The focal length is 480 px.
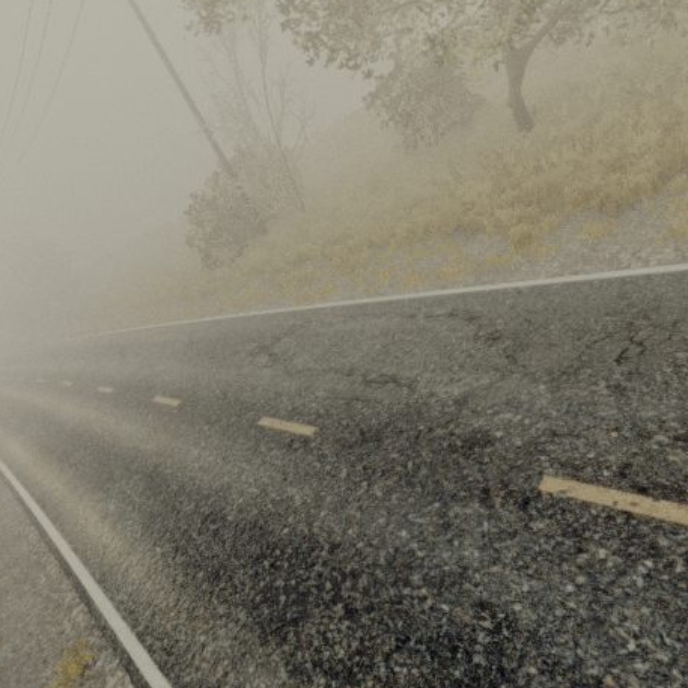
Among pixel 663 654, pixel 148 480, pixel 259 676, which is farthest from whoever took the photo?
pixel 148 480

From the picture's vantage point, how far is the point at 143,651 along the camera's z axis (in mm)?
5402

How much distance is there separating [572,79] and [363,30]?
674cm

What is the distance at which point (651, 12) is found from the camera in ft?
34.2

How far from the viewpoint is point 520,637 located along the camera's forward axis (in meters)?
3.56

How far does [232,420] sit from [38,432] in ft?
34.5

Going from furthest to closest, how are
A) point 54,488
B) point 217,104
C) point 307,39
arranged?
point 217,104 → point 307,39 → point 54,488

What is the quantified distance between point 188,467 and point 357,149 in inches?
908

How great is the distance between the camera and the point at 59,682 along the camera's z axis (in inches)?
232

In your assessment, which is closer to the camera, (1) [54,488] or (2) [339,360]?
(2) [339,360]

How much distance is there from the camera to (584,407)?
5.08 meters

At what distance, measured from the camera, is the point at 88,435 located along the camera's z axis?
12.4 m

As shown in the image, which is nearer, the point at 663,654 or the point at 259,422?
the point at 663,654

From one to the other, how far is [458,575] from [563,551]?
905 mm

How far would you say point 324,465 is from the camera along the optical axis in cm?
638

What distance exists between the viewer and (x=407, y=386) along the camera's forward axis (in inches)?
273

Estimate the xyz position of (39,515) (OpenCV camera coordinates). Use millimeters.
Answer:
(-6855, 3872, 10146)

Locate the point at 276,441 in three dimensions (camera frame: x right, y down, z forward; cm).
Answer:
(-109, 157, 746)

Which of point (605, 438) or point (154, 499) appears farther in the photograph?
point (154, 499)

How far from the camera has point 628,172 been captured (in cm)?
877

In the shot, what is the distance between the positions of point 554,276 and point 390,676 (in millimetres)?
6172

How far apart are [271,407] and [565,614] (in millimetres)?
5804

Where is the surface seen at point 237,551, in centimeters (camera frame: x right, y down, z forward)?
(-138, 269, 591)
